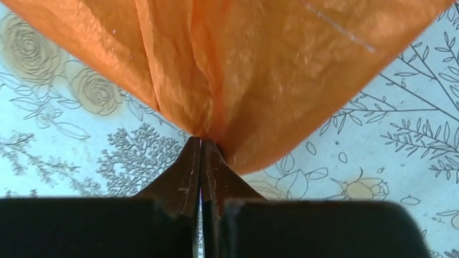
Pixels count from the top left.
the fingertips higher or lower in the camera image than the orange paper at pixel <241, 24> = Lower.
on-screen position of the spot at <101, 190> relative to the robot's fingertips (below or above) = Below.
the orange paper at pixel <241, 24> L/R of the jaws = Right.
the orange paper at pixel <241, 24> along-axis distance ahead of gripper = 30 mm.
